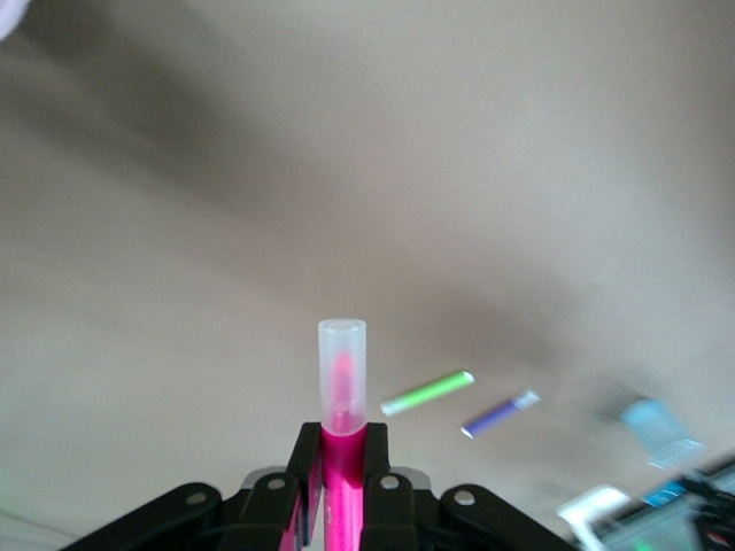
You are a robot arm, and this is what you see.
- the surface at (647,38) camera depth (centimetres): 35.2
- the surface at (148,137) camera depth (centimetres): 31.9
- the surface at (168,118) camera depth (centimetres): 31.3
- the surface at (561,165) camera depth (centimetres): 43.0
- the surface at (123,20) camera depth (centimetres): 26.8
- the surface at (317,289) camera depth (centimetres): 47.1
